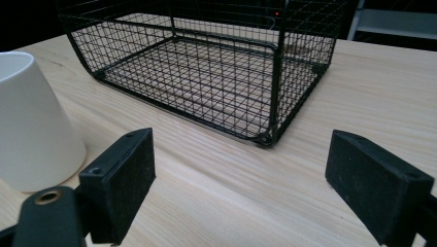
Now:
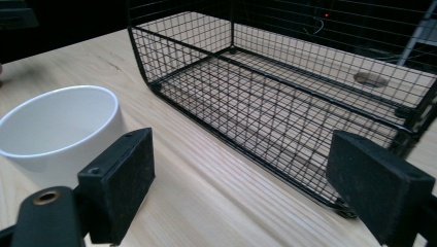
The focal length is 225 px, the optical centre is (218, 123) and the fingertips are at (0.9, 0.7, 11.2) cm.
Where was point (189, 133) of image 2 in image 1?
[130, 107]
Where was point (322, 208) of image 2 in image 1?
[244, 144]
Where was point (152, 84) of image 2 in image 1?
[95, 73]
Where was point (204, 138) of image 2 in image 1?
[143, 109]
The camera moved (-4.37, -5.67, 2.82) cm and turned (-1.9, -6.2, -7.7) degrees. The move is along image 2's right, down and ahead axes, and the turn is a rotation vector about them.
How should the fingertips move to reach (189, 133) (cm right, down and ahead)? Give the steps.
Same point in image 1: (130, 107)
Lens distortion: small
Corrected for the turn = (130, 107) rotated by (1.9, 6.2, 7.7) degrees = (160, 90)
Shift in y = 90 - 133 = -43 px
Pixels from centre = 90 - 123 = -33 px
Depth = (focal length * move down - pixels from centre * move ahead) / shift = (225 * (-5.67) - (-33) * 2.82) / (-43) = (-1275.75 - (-93.06)) / (-43) = -1182.69 / (-43) = 27.5 cm
Right of the camera = (x - centre x) * depth / focal length = (189 - 218) * 27.5 / 225 = -3.5 cm
Down from the camera = (y - centre y) * depth / focal length = (133 - 123) * 27.5 / 225 = 1.2 cm
Offset = (right, down, depth) - fingertips = (-3.5, 1.2, 27.5) - (0.9, 0.7, 11.2) = (-4.4, 0.5, 16.3) cm
Would the fingertips close on that exact spot? no
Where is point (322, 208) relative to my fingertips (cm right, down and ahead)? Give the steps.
Same point in image 1: (244, 144)
Lens distortion: small
Corrected for the turn = (244, 144) rotated by (1.9, 6.2, 7.7) degrees = (266, 142)
Shift in y = 142 - 208 = -66 px
Pixels from centre = 142 - 123 = 19 px
Depth = (focal length * move down - pixels from centre * move ahead) / shift = (225 * (-5.67) - 19 * 2.82) / (-66) = (-1275.75 - 53.58) / (-66) = -1329.33 / (-66) = 20.1 cm
Right of the camera = (x - centre x) * depth / focal length = (322 - 218) * 20.1 / 225 = 9.3 cm
Down from the camera = (y - centre y) * depth / focal length = (208 - 123) * 20.1 / 225 = 7.6 cm
Offset = (right, down, depth) - fingertips = (9.3, 7.6, 20.1) - (0.9, 0.7, 11.2) = (8.4, 6.9, 8.9) cm
Would the fingertips close on that exact spot? no
